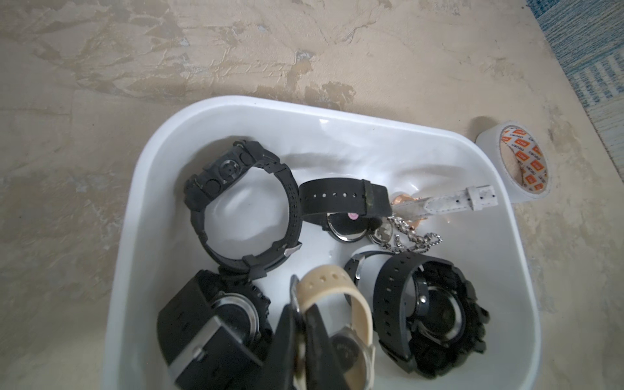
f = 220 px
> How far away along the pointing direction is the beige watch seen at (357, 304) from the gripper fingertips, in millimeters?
It's 10 mm.
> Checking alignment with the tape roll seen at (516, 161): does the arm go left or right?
Right, that's it.
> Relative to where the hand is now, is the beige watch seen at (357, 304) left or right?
Easy: right.
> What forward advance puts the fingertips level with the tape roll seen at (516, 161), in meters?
0.205 m or so.
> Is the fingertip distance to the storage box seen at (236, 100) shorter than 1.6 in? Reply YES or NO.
NO
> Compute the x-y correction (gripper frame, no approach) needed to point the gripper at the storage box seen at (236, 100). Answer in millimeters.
Move the gripper 34 mm left and 75 mm up.
